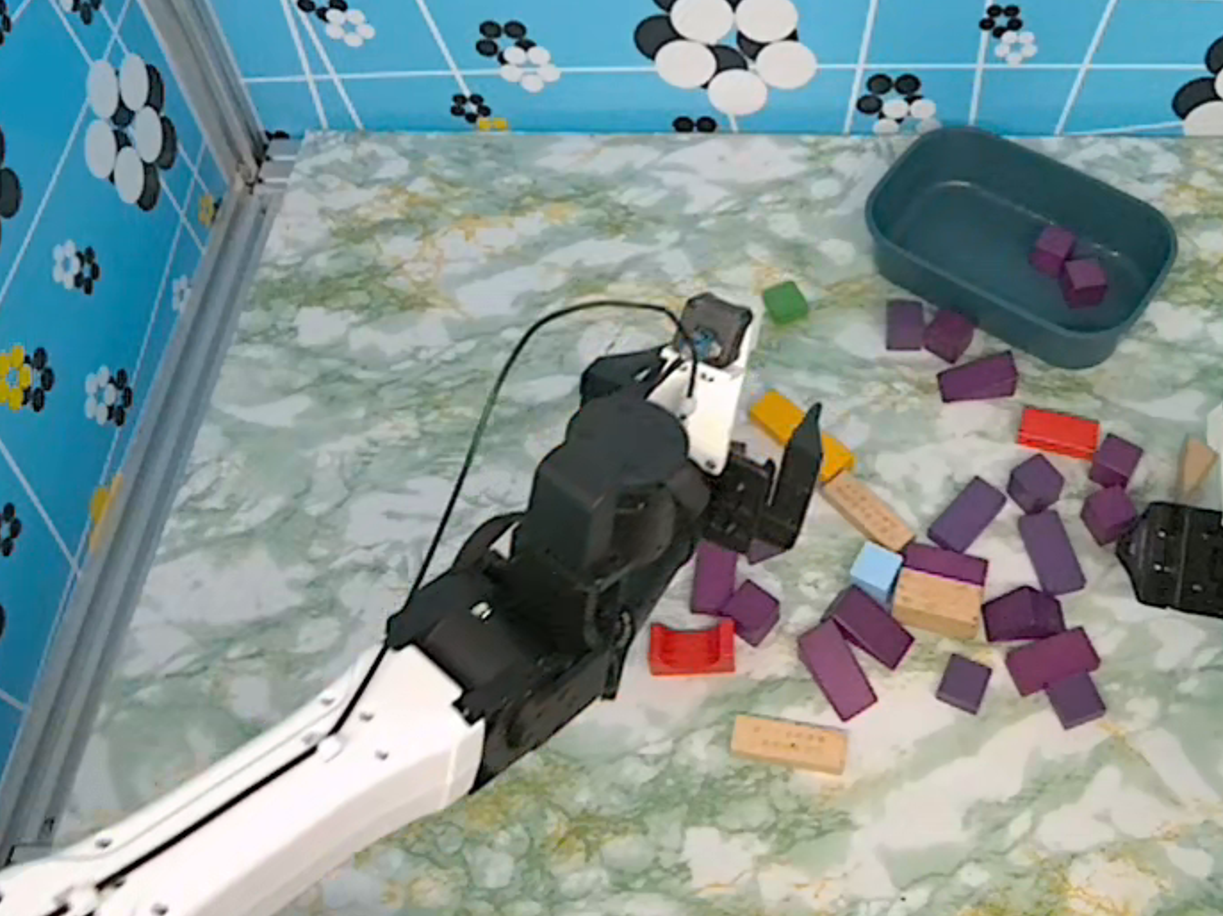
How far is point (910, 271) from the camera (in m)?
1.070
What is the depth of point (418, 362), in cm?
107.9
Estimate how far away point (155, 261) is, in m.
1.158
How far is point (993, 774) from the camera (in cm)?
87.1
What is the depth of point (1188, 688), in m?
0.904
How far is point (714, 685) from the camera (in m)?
0.906
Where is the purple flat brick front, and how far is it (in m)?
(1033, 663), 0.917 m
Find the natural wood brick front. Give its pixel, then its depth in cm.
(769, 738), 87.1 cm
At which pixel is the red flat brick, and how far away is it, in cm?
(1072, 435), 101.4 cm
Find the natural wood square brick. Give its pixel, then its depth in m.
(924, 603), 0.918 m
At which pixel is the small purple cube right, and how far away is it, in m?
(1074, 699), 0.894 m
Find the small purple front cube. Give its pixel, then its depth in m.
(961, 687), 0.899 m
